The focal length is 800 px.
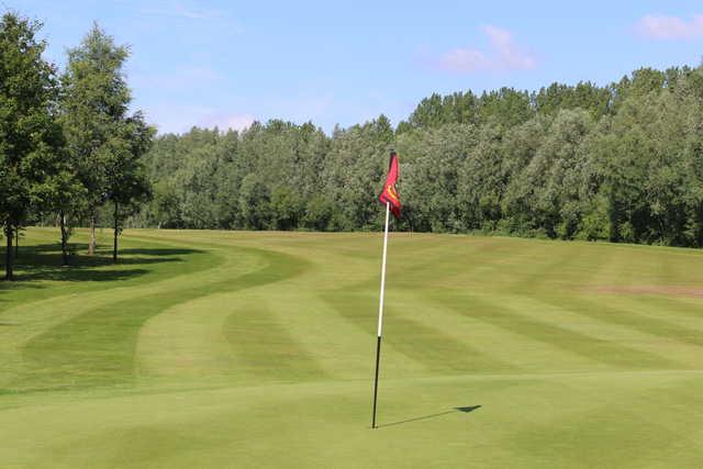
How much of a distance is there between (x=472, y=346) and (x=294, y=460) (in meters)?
16.4

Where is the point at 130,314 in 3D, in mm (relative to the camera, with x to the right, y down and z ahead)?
(-8990, 3257, 32594)

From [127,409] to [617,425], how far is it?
27.4 feet

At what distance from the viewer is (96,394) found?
17.6 meters

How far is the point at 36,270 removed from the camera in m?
56.0

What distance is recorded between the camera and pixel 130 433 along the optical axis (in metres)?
12.0

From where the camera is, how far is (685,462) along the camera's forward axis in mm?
10609

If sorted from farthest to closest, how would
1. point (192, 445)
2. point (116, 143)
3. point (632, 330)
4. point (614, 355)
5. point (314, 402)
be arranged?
point (116, 143) > point (632, 330) > point (614, 355) > point (314, 402) > point (192, 445)

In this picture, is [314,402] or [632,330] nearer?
[314,402]

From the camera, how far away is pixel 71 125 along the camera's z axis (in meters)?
59.7

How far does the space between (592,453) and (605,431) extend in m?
1.31

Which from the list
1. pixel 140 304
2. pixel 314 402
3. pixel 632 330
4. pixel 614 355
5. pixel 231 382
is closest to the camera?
pixel 314 402

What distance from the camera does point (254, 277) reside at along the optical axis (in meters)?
52.7

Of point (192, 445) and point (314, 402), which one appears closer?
point (192, 445)

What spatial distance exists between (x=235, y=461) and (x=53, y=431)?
3600 mm

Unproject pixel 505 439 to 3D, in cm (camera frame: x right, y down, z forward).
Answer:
(227, 302, 1180)

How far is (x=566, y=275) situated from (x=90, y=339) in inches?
1481

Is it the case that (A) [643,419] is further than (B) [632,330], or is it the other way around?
(B) [632,330]

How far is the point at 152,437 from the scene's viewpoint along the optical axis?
462 inches

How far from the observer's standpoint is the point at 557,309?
3672cm

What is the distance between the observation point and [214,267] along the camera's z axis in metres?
59.4

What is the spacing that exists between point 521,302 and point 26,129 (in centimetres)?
2992

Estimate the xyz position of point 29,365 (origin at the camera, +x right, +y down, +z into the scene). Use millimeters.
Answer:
(-8920, 3617, 22203)
